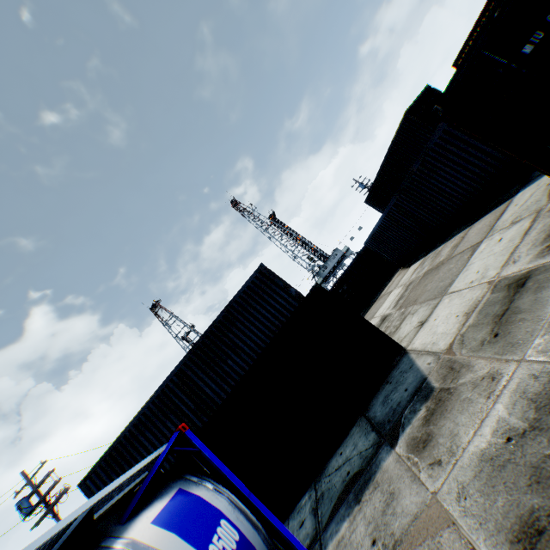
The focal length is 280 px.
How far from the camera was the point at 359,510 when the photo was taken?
4328mm

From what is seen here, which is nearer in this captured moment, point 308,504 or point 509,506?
point 509,506

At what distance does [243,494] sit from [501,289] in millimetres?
5677

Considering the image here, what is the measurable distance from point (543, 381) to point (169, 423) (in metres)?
12.7

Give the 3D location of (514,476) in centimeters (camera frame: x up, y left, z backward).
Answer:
(-189, -224, -258)

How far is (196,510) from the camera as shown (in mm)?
3408

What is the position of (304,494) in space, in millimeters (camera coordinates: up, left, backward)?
(-5386, -727, -6746)

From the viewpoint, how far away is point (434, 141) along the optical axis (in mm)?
9375

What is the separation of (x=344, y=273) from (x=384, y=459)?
1832 centimetres

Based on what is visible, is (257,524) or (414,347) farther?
(414,347)

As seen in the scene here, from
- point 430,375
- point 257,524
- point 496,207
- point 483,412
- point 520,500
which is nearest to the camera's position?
point 520,500

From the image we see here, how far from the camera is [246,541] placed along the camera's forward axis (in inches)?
136

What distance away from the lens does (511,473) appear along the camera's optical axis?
262cm

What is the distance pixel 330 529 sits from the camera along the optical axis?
15.4 feet

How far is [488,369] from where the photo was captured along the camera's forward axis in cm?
390

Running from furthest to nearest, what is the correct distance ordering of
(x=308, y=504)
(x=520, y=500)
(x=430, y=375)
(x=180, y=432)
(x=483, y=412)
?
(x=308, y=504) > (x=430, y=375) > (x=180, y=432) > (x=483, y=412) > (x=520, y=500)

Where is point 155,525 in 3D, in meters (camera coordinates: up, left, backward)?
(-2.71, 1.30, -2.98)

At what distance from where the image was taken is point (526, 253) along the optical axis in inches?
205

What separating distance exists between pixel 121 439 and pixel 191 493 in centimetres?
1072

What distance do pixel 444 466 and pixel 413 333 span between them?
4.66m

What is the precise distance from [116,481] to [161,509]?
2.10ft

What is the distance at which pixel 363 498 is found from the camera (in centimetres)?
448

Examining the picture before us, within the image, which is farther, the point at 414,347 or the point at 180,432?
the point at 414,347
